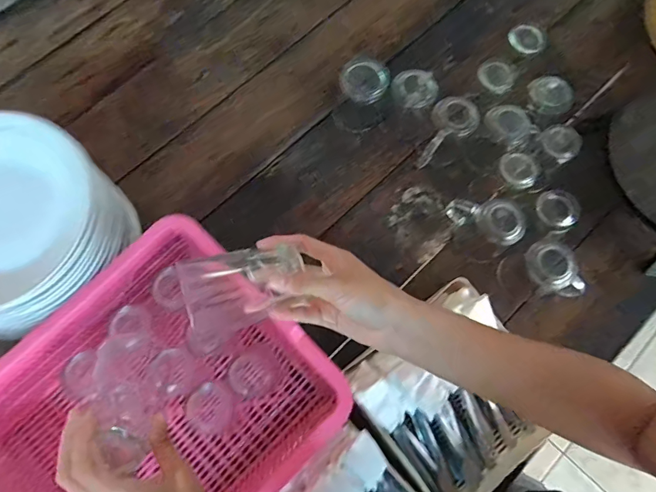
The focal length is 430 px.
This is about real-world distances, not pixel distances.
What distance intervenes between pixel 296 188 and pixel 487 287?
0.319 metres

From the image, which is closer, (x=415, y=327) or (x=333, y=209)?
(x=415, y=327)

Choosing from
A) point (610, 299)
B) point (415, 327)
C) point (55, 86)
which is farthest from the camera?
point (55, 86)

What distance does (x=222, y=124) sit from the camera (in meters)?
0.687

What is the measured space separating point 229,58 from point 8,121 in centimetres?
34.9

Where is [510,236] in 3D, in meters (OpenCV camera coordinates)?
(0.230, -0.012, 0.552)

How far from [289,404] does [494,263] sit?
0.353m

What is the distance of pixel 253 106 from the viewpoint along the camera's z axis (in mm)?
688

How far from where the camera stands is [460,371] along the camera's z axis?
33.8 centimetres

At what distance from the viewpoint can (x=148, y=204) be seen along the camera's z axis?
0.645 m

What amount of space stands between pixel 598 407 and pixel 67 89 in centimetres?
80.3

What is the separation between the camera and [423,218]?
64.7 cm

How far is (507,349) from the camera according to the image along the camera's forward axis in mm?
330

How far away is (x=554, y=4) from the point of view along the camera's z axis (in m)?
0.745

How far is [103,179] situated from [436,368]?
1.463 feet

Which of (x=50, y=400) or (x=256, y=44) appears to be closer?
(x=50, y=400)

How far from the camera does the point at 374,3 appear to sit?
0.721m

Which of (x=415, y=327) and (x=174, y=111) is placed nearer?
(x=415, y=327)

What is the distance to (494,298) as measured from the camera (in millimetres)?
639

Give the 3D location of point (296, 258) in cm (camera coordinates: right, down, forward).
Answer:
(-2.7, 1.1, 35.7)

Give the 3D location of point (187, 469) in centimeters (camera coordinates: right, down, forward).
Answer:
(-11.1, 17.6, 33.2)

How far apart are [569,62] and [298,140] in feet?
1.620

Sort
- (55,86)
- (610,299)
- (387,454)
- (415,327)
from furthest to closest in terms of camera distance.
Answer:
(55,86)
(610,299)
(387,454)
(415,327)
